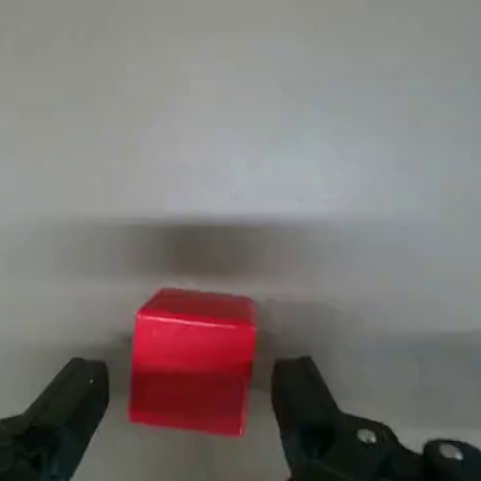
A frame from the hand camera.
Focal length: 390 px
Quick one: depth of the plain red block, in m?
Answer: About 0.155 meters
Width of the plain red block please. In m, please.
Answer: About 0.049 meters
